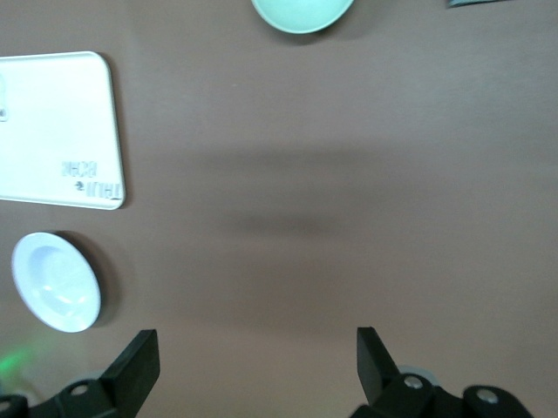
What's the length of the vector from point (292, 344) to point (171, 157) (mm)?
Approximately 377 mm.
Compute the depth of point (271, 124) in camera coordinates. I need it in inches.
Around 19.3 in.
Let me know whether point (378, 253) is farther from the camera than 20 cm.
Yes
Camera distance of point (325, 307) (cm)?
It's 54.0 cm away.
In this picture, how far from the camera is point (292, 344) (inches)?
22.7 in from the camera.
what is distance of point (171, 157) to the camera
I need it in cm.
About 55.6 cm from the camera.
